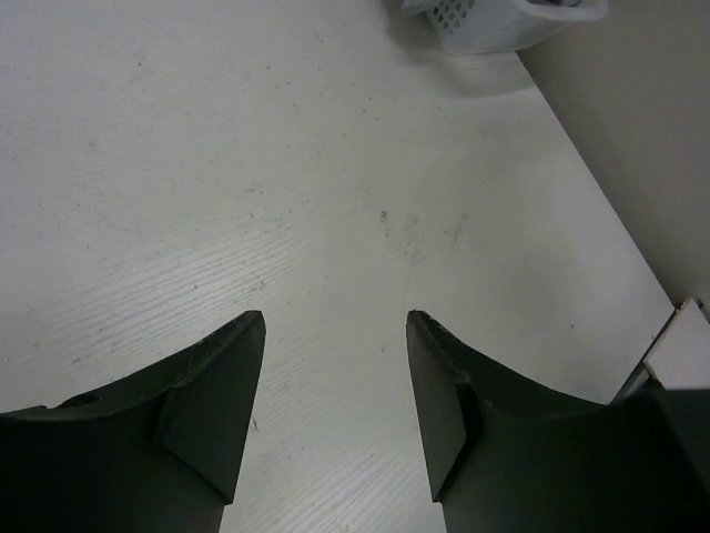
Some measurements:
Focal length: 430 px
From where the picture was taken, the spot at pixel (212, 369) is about 98 mm away.
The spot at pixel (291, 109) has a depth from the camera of 361 mm.
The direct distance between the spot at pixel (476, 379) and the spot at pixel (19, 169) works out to 279 mm.
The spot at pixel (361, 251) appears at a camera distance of 347 mm.
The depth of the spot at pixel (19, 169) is 246 mm.
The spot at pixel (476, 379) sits 85 mm from the camera.
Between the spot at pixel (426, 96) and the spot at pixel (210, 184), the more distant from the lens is the spot at pixel (426, 96).
